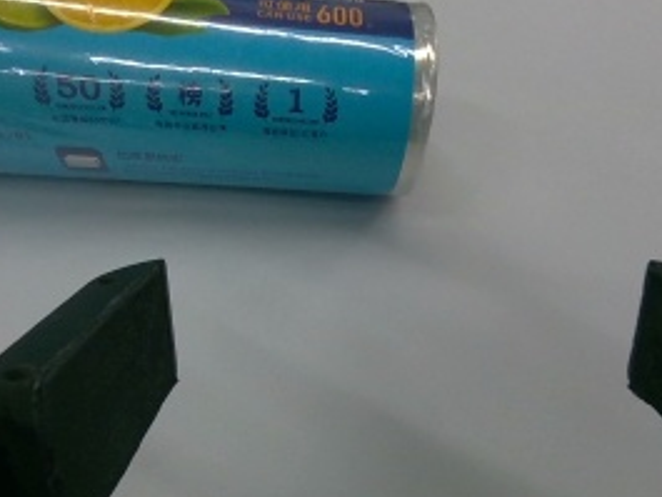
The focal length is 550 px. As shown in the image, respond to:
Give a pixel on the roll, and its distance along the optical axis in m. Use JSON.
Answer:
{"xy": [128, 78], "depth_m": 0.144}

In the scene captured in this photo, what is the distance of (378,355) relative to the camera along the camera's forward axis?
15.2cm

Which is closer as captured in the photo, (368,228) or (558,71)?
(368,228)

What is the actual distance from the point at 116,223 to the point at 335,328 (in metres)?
0.075

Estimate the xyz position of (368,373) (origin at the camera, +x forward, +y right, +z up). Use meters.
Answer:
(0.148, 0.010, -0.034)

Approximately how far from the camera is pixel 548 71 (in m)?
0.244

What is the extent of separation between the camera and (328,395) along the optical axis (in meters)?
0.144

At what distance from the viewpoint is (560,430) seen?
5.66 inches

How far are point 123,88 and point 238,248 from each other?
0.055 metres

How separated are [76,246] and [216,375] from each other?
5.9 cm

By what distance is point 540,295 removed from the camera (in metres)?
0.170

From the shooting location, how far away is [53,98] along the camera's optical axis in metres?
0.146

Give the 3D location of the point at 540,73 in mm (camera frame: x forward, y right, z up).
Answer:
(242, 95, 80)

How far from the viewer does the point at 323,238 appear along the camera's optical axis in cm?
17.4

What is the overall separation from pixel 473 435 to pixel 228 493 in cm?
6.3

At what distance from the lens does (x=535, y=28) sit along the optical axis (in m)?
0.265

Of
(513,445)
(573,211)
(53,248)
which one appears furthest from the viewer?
(573,211)
